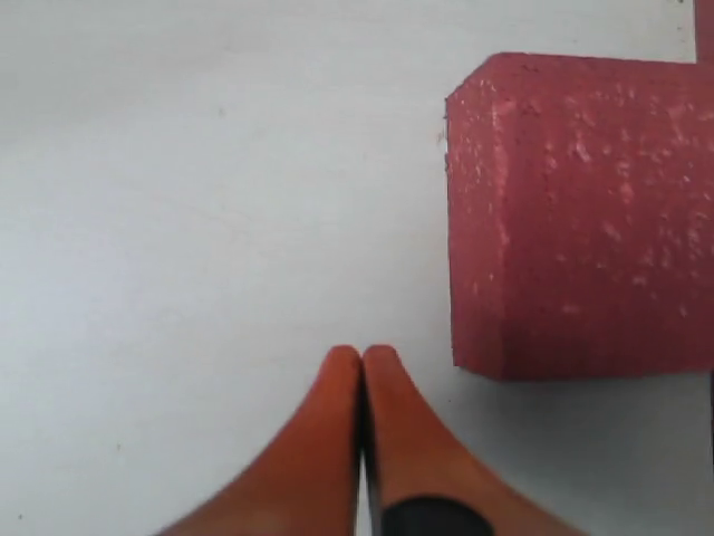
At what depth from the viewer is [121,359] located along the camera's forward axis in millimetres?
213

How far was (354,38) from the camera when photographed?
241mm

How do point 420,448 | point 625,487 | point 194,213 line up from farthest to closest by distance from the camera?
1. point 625,487
2. point 194,213
3. point 420,448

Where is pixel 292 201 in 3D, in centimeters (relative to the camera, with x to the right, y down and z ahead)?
(-2.6, -1.8, 23.1)

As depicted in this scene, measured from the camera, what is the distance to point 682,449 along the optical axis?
0.846 feet

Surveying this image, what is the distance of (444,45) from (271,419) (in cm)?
17.9

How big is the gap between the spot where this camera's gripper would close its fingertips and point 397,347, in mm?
117

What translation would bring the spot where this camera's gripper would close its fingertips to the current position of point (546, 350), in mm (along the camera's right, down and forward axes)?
(66, 6, 76)

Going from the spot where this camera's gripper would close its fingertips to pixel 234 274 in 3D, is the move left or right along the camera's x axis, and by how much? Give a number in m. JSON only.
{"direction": "left", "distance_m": 0.050}

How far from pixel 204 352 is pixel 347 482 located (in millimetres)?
161

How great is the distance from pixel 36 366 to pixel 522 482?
0.20 m

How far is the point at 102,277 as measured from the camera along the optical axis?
213 millimetres

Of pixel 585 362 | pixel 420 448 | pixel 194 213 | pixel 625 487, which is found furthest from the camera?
pixel 625 487

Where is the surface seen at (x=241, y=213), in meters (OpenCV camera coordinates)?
(-0.046, -0.012, 0.226)

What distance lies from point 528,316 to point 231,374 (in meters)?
0.12

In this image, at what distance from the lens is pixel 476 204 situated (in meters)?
0.22

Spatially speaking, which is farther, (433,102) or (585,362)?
(433,102)

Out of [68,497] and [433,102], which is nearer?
[68,497]

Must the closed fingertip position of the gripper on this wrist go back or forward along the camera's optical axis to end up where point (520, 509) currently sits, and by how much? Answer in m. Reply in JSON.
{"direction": "back", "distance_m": 0.058}

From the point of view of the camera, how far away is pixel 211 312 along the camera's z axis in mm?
221

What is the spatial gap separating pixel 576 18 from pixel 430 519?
0.870 feet

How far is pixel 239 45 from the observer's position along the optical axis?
0.23 m

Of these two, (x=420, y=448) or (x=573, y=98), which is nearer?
(x=420, y=448)

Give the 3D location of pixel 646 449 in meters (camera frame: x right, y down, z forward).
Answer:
(0.134, 0.094, 0.254)

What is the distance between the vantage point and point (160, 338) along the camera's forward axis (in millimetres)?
216

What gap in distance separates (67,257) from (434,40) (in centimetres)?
17.9

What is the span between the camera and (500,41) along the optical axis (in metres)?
0.26
